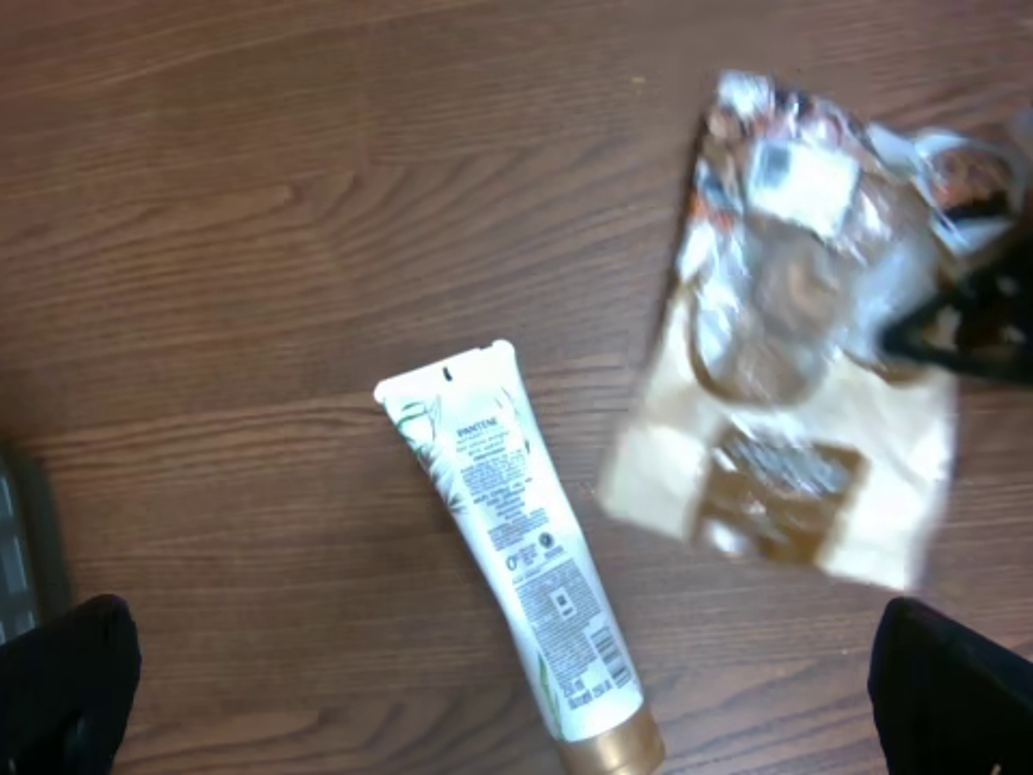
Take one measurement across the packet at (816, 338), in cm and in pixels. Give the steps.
Actual span ~ 22.9 cm
Edges: (754, 554), (878, 128)
Span in pixels = sqrt((878 - 754)**2 + (554 - 128)**2) = 444 px
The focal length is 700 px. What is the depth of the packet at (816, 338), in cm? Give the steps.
Distance = focal length * actual span / span in pixels = 700 * 22.9 / 444 = 36.1 cm
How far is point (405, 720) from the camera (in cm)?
36.2
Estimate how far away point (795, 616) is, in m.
0.350
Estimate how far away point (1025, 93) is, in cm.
36.5
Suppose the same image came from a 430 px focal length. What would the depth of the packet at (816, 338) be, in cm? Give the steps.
Distance = focal length * actual span / span in pixels = 430 * 22.9 / 444 = 22.2 cm
